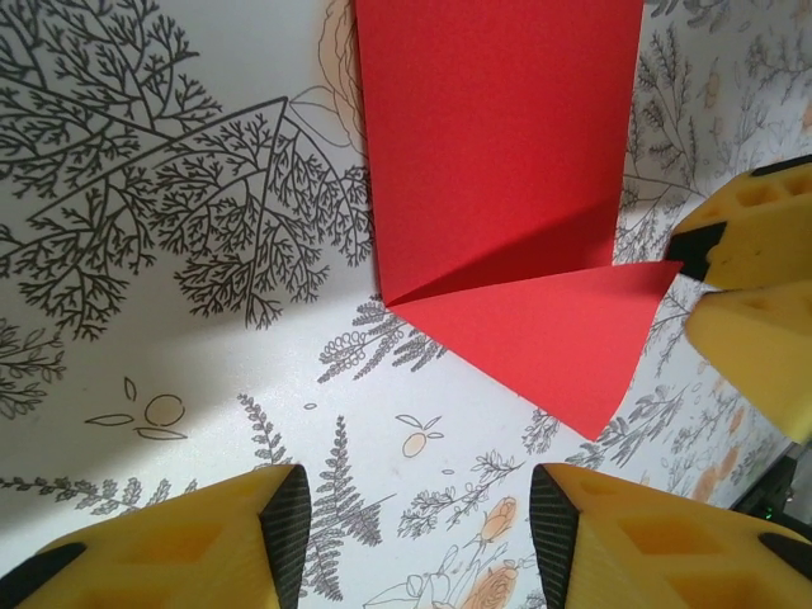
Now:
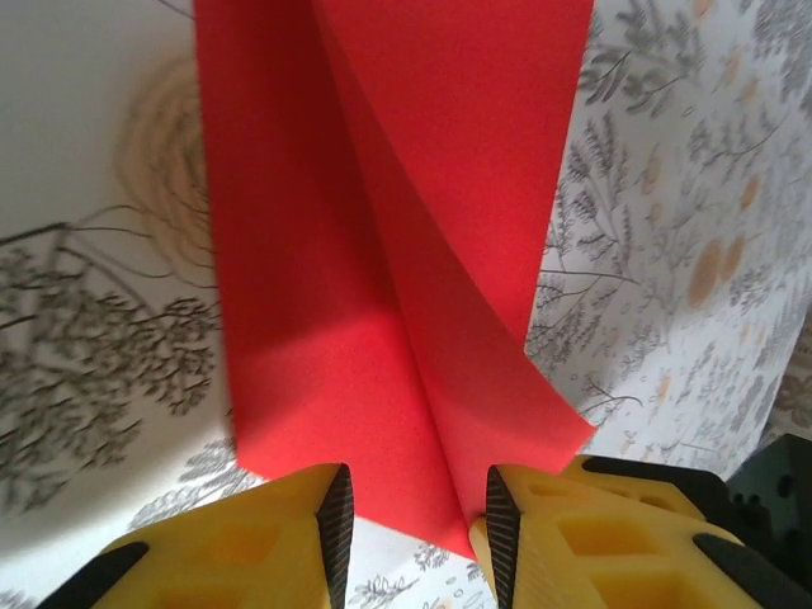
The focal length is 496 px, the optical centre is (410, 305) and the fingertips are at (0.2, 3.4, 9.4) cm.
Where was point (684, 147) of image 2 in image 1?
[742, 63]
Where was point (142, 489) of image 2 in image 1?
[330, 325]
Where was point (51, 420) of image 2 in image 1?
[274, 255]
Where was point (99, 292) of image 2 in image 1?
[305, 154]
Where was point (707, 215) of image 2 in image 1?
[768, 133]
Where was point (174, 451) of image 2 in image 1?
[349, 296]
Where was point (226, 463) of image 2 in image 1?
[383, 315]
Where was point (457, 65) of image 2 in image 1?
out of view
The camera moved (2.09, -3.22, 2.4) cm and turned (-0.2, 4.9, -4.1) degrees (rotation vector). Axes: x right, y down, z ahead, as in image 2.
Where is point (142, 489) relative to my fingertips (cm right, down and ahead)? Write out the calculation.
Match in image 1: (330, 325)
Lens distortion: small
Corrected for the turn = (330, 325) rotated by (0.2, -4.9, 4.1) degrees = (285, 316)
Parallax in y = 316 - 489 = -173 px
Pixels from centre = 316 - 305 = 11 px
Depth = (focal length * move down - pixels from centre * move ahead) / parallax = (496 * (-3.22) - 11 * 2.4) / (-173) = (-1597.12 - 26.4) / (-173) = -1623.52 / (-173) = 9.4 cm
Right of the camera = (x - centre x) * depth / focal length = (142 - 410) * 9.4 / 496 = -5.1 cm
Down from the camera = (y - centre y) * depth / focal length = (489 - 305) * 9.4 / 496 = 3.5 cm
Offset = (right, down, depth) - fingertips = (-5.1, 3.5, 9.4) - (0.2, 3.4, 9.4) = (-5.3, 0.1, 0.0) cm
Between the fingers? no
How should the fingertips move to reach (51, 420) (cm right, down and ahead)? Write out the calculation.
Match in image 1: (274, 255)
Lens distortion: small
Corrected for the turn = (274, 255) rotated by (0.2, -4.9, 4.1) degrees = (231, 240)
Parallax in x = 231 - 51 = 180 px
Pixels from centre = 231 - 410 = -179 px
Depth = (focal length * move right - pixels from centre * move ahead) / parallax = (496 * 2.09 - (-179) * 2.4) / 180 = (1036.64 - (-429.6)) / 180 = 1466.24 / 180 = 8.1 cm
Right of the camera = (x - centre x) * depth / focal length = (51 - 410) * 8.1 / 496 = -5.9 cm
Down from the camera = (y - centre y) * depth / focal length = (420 - 305) * 8.1 / 496 = 1.9 cm
Offset = (right, down, depth) - fingertips = (-5.9, 1.9, 8.1) - (0.2, 3.4, 9.4) = (-6.1, -1.5, -1.3) cm
Between the fingers? no
